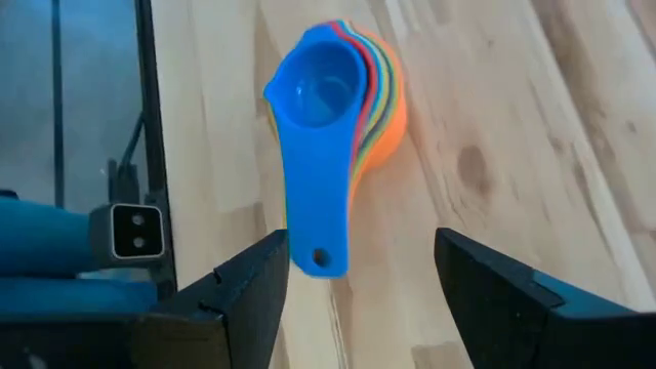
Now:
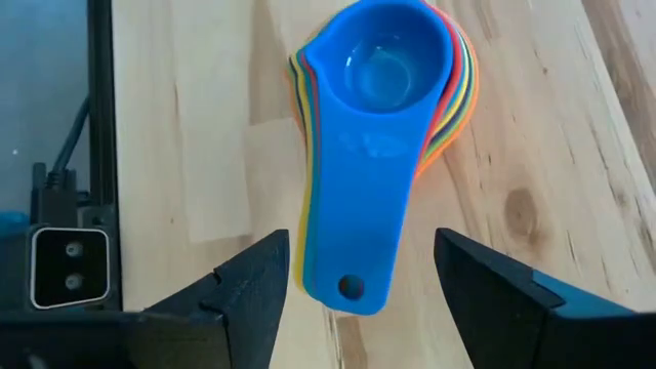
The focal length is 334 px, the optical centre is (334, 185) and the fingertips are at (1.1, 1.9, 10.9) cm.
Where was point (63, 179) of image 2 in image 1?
[128, 171]
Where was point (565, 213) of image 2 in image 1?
[509, 163]
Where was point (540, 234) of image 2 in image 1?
[488, 182]
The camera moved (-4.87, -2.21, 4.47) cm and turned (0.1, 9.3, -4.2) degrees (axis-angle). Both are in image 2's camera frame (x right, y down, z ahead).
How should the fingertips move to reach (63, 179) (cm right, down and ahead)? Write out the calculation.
Match in image 1: (128, 171)
Lens distortion: small
Corrected for the turn = (128, 171) rotated by (-0.1, -9.3, 4.2) degrees = (46, 151)
Shift in y = 151 − 179 = -28 px
Pixels from centre = 151 − 185 = -34 px
Depth = (focal length × move down − pixels from centre × move ahead) / shift = (334 × (-2.21) − (-34) × 4.47) / (-28) = (-738.14 − (-151.98)) / (-28) = -586.16 / (-28) = 20.9 cm
Right of the camera ≈ -17.3 cm
Down from the camera ≈ -0.3 cm
From the fingertips = (right, down, depth) − fingertips = (-17.3, -0.3, 20.9) − (1.1, 1.9, 10.9) = (-18.4, -2.2, 10.0) cm
Between the fingers? no
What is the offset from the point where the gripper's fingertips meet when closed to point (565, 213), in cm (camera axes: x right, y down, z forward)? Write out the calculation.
Match in image 1: (509, 163)
Lens distortion: small
Corrected for the turn = (509, 163) rotated by (-0.1, -9.3, 4.2) degrees = (446, 175)
Shift in x = 446 − 565 = -119 px
Pixels from centre = 446 − 334 = 112 px
Depth = (focal length × move right − pixels from centre × move ahead) / shift = (334 × (-4.87) − 112 × 4.47) / (-119) = (-1626.58 − 500.64) / (-119) = -2127.22 / (-119) = 17.9 cm
Right of the camera = (x − centre x) × depth / focal length = (565 − 334) × 17.9 / 334 = 12.4 cm
Down from the camera = (y − centre y) × depth / focal length = (213 − 185) × 17.9 / 334 = 1.5 cm
From the fingertips = (right, down, depth) − fingertips = (12.4, 1.5, 17.9) − (1.1, 1.9, 10.9) = (11.3, -0.4, 7.0) cm
Between the fingers? no
